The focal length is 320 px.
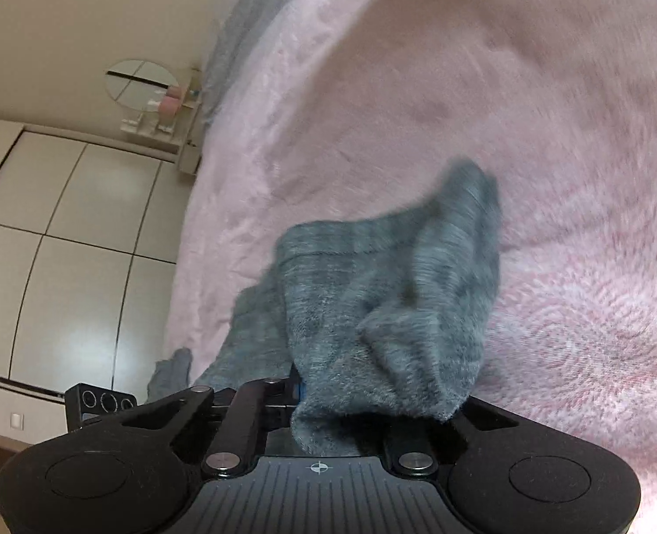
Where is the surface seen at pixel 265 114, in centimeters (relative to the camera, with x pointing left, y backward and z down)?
(9.1, -44.4, -22.7)

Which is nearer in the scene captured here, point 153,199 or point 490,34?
point 490,34

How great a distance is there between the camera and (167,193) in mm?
1938

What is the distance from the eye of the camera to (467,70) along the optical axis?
145mm

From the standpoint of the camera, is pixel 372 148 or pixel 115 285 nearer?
pixel 372 148

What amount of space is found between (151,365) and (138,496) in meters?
1.802

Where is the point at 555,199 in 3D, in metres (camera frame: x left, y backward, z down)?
(-0.078, -0.092, -0.025)

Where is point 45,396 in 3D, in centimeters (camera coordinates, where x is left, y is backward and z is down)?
(145.6, -111.4, 62.8)

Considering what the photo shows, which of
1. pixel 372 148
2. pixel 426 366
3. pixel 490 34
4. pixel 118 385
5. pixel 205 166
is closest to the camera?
pixel 426 366

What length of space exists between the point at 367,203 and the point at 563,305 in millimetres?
132

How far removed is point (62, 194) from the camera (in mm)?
1519

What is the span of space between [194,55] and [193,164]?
68.5cm

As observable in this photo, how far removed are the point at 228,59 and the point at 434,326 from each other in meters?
1.279

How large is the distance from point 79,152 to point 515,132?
246.1 cm

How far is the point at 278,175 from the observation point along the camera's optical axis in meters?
0.337

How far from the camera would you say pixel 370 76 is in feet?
0.743

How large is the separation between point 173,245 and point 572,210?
2.022m

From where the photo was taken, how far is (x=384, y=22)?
0.747ft

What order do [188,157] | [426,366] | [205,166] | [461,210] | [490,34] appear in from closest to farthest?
[426,366], [461,210], [490,34], [205,166], [188,157]

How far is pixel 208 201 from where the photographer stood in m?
0.678

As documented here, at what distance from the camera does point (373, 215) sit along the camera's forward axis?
7.22 inches

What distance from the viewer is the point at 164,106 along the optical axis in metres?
1.676

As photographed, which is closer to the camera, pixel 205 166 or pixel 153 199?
pixel 205 166
